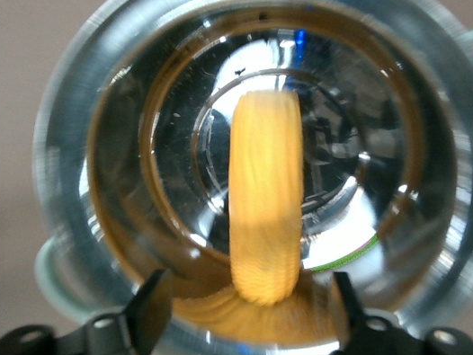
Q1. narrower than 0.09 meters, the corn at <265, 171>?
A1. Yes.

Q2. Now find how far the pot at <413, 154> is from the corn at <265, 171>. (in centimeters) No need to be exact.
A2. 12

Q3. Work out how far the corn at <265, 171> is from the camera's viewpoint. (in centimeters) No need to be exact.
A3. 20

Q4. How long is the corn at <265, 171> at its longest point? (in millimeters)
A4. 133

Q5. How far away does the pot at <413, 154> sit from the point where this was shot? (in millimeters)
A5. 256

